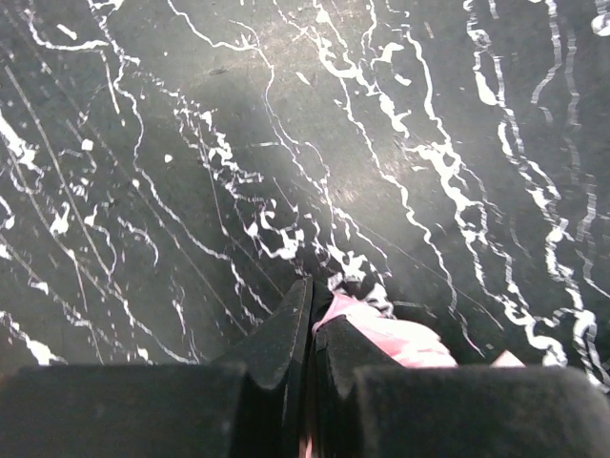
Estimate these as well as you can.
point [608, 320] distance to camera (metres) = 0.377
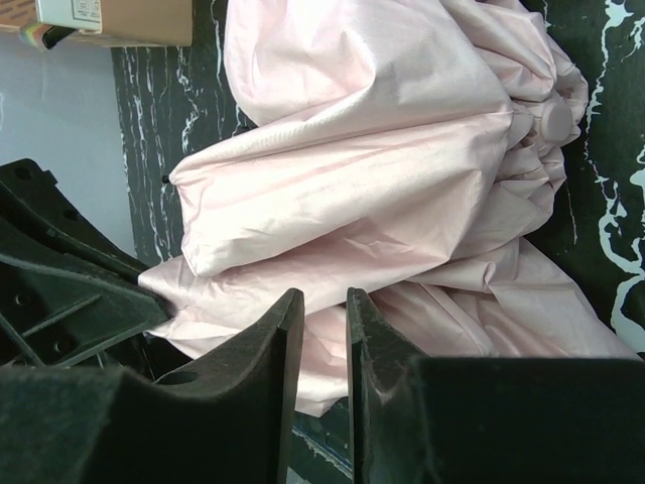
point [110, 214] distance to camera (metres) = 0.766
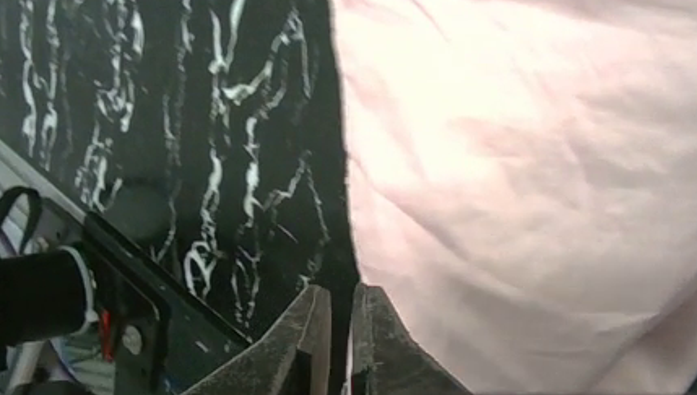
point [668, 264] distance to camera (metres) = 0.141
